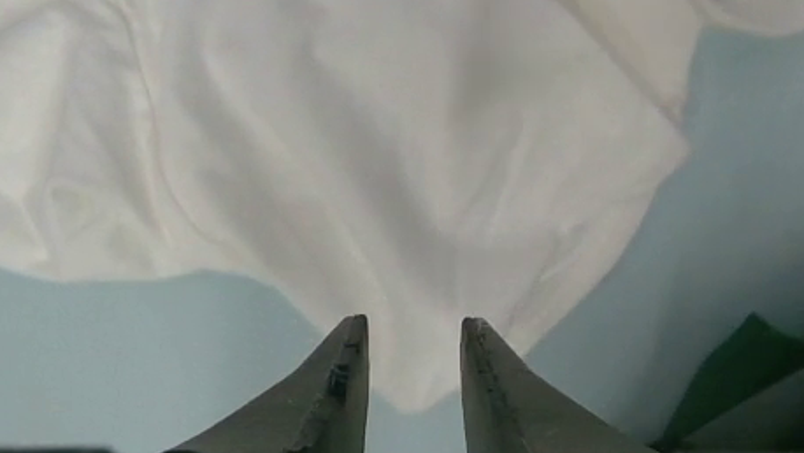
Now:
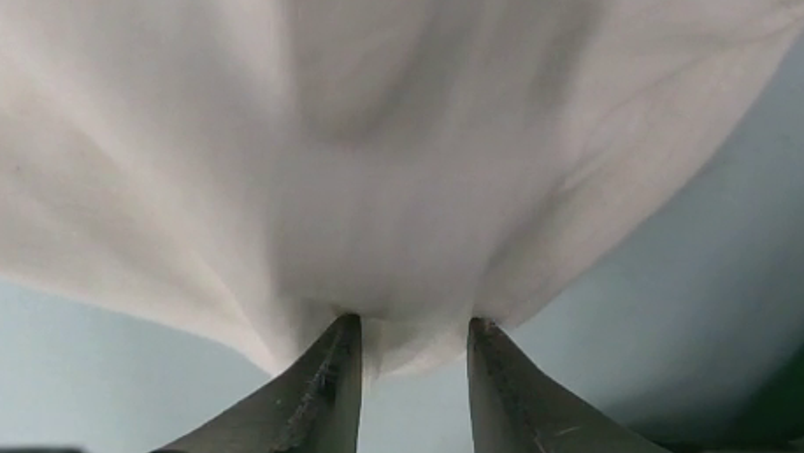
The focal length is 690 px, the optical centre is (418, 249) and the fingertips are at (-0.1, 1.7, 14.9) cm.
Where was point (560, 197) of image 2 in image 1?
[539, 286]
